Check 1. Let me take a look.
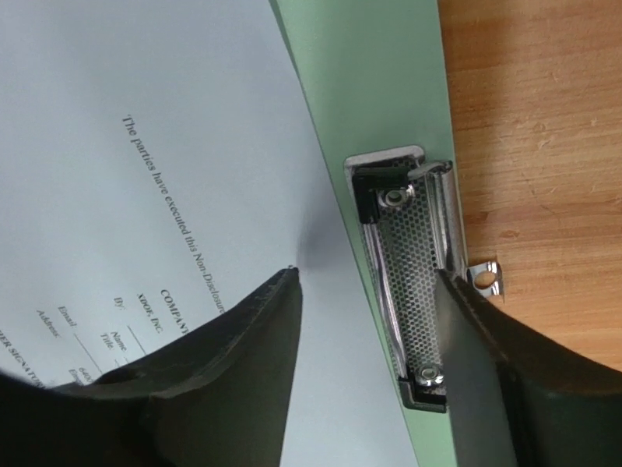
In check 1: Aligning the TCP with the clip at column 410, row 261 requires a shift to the right.
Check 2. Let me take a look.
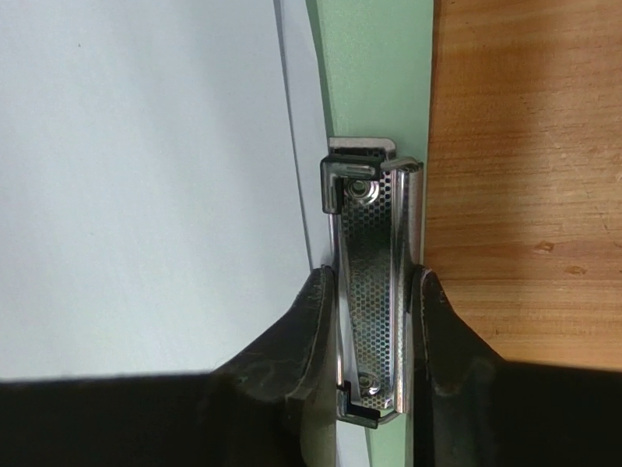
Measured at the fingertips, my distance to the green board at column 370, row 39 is seven centimetres.
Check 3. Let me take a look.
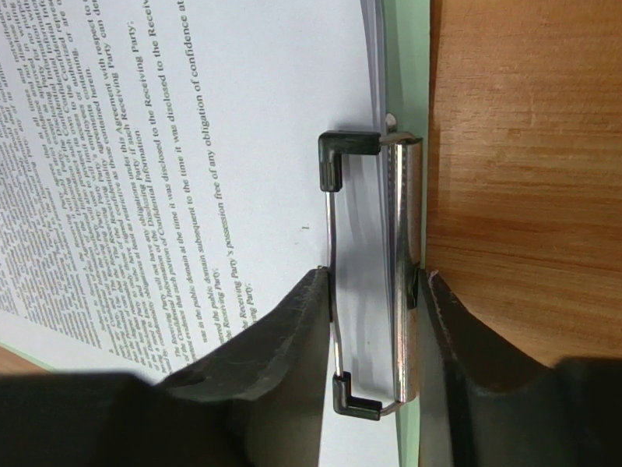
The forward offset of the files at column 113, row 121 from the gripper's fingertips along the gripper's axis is eight centimetres.
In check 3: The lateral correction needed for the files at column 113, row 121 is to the left.
